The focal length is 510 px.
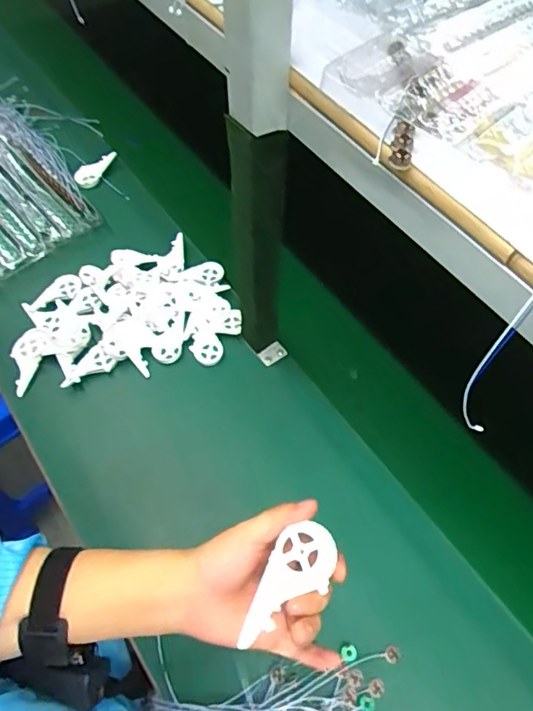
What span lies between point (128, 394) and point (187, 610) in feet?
1.448

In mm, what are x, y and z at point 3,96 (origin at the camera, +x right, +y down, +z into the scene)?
(-548, -542, 1069)

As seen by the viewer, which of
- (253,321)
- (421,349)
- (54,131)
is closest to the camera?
(253,321)

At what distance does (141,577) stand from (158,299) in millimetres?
507

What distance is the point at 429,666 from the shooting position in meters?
0.595

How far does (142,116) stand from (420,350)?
977 mm

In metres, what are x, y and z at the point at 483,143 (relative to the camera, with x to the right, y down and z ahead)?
(0.155, -0.151, 0.354)

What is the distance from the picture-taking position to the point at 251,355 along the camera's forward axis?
81.0 cm

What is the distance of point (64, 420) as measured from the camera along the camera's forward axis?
754 mm

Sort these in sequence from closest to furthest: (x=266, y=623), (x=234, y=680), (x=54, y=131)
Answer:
(x=266, y=623) < (x=234, y=680) < (x=54, y=131)

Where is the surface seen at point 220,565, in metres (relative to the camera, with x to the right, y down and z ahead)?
(-0.034, 0.157, 0.387)

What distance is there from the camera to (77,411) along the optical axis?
2.499 feet

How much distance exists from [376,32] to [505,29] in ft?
0.355

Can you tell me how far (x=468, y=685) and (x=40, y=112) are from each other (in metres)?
1.200

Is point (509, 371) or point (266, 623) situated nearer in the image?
point (266, 623)

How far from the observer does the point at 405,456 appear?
3.000ft

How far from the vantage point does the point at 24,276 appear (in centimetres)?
85.5

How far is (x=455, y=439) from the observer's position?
0.876m

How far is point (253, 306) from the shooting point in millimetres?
757

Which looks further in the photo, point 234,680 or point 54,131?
point 54,131

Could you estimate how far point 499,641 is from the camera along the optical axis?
0.590 metres

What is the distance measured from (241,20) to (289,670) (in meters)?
0.663

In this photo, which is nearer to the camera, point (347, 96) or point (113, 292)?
point (347, 96)
